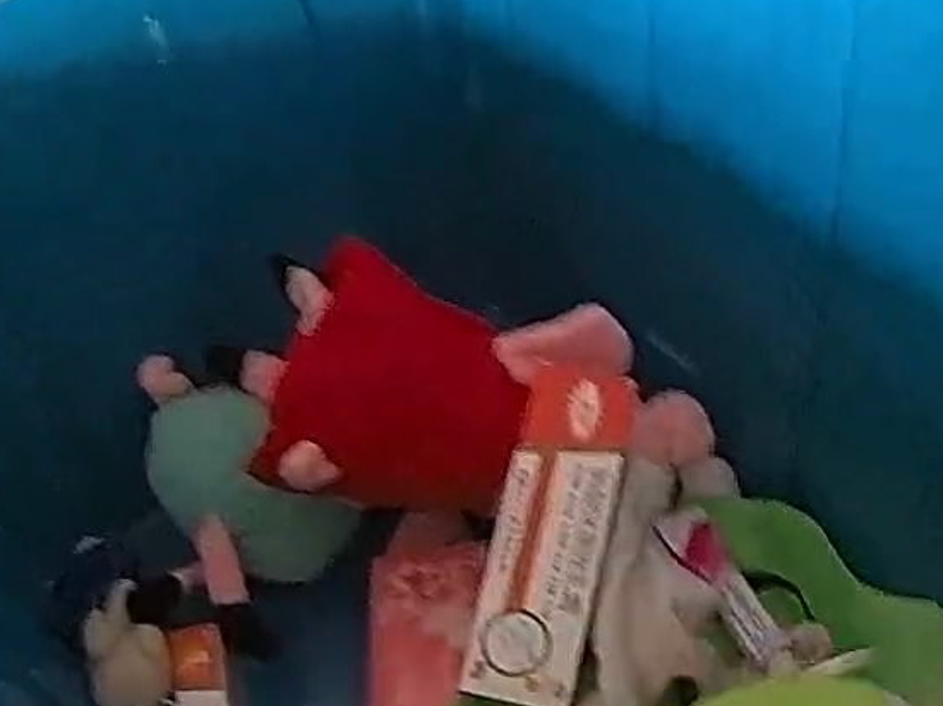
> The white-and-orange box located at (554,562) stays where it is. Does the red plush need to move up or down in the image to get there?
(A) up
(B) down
(B) down
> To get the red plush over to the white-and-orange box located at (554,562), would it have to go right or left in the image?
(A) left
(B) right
(B) right
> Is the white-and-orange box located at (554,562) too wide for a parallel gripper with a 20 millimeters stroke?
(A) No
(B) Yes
(B) Yes
